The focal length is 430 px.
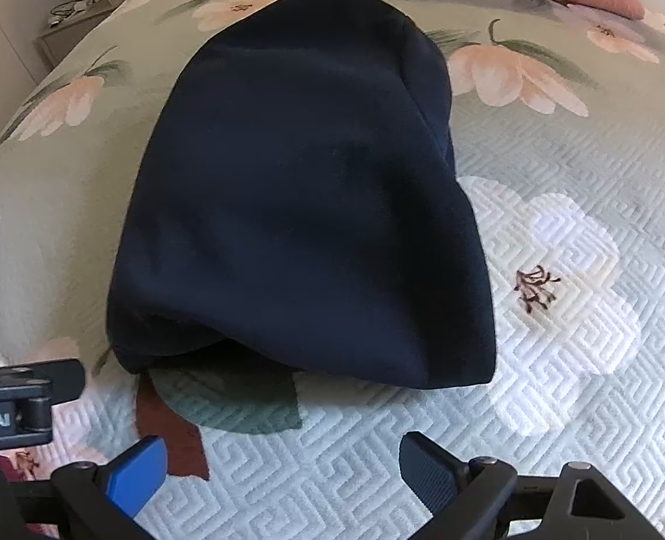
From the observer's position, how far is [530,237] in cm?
29.5

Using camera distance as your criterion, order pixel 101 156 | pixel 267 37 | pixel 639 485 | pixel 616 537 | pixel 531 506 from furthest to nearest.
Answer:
pixel 101 156, pixel 267 37, pixel 639 485, pixel 531 506, pixel 616 537

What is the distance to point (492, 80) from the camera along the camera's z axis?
16.13 inches

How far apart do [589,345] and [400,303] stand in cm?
14.1

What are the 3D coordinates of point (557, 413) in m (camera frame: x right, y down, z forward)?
(0.138, 0.080, 0.226)

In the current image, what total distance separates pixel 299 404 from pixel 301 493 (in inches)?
2.06

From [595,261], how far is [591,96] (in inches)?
9.49

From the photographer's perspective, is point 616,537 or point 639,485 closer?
point 616,537

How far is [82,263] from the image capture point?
13.01 inches

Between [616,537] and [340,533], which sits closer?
[616,537]

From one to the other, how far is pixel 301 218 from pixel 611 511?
0.639 feet

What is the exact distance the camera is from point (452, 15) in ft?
1.674

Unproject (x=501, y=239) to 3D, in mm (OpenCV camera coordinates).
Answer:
(120, -25, 295)

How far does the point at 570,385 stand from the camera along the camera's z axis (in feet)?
0.769

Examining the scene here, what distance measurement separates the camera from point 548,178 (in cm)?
32.7

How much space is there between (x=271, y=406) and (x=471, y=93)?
350 mm

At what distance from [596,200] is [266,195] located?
27.1 centimetres

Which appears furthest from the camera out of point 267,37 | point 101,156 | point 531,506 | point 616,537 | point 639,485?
point 101,156

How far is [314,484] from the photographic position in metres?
0.218

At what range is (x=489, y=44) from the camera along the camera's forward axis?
45.9 cm

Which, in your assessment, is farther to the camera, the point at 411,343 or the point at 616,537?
the point at 411,343

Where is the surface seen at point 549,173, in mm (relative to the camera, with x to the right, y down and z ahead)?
(184, -87, 331)

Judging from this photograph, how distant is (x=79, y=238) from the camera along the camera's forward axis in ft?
1.139
